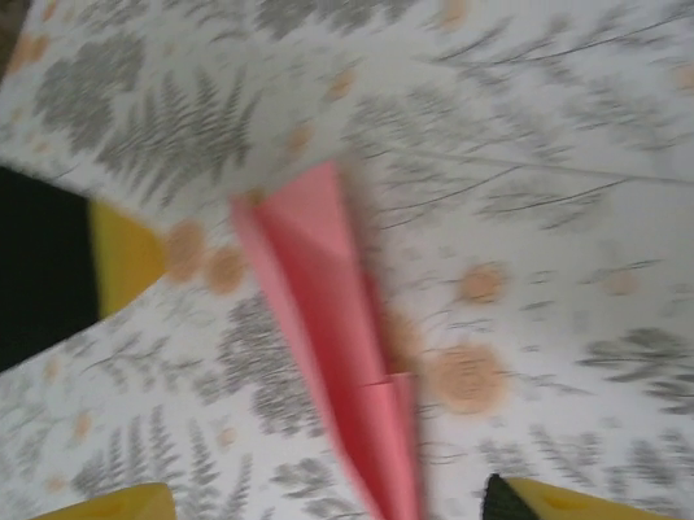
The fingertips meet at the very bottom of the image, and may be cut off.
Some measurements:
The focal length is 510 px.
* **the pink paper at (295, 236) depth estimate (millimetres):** 241
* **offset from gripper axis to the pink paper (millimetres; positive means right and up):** (-15, +2)
